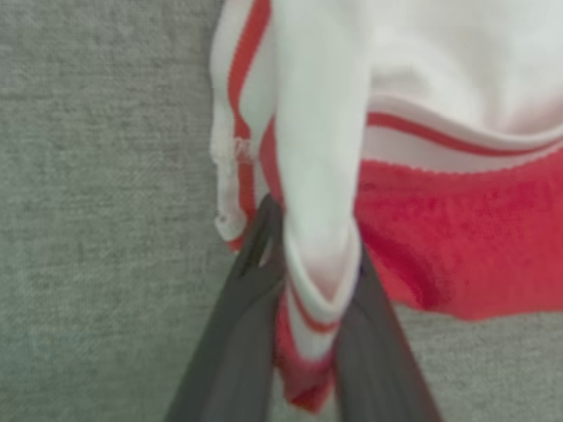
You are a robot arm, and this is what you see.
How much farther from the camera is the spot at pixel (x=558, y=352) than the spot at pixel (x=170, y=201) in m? 0.025 m
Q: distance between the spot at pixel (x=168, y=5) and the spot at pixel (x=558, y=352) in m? 0.120 m
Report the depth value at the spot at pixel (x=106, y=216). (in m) 0.091 m
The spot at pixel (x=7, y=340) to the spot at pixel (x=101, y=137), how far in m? 0.043 m
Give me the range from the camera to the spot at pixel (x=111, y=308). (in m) 0.095 m
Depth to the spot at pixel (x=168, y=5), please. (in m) 0.086 m
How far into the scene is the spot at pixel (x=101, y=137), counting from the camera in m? 0.088 m
